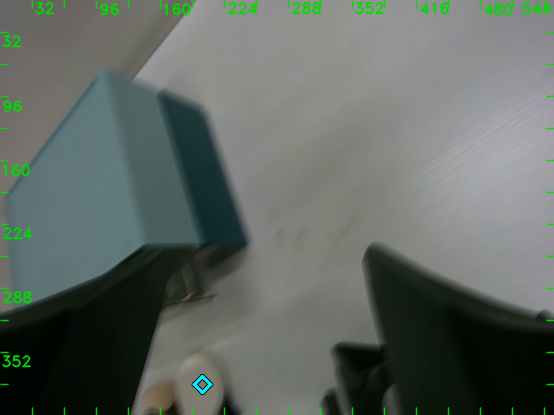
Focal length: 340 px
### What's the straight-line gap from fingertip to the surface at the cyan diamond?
approximately 396 mm

